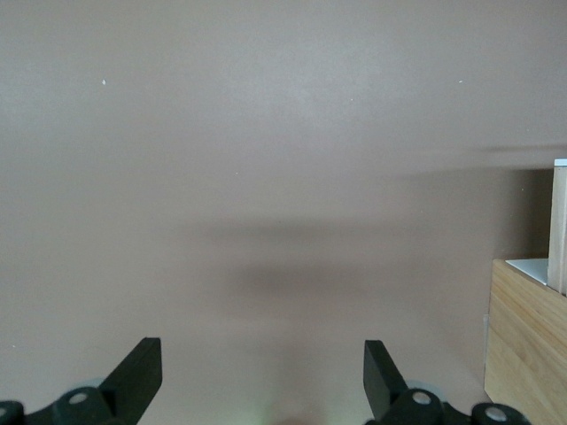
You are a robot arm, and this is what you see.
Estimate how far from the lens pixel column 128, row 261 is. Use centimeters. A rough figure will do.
Roughly 61 cm.
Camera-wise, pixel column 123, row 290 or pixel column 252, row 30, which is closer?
I'd say pixel column 252, row 30.
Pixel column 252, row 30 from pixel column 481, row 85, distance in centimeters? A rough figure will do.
About 36 cm apart.
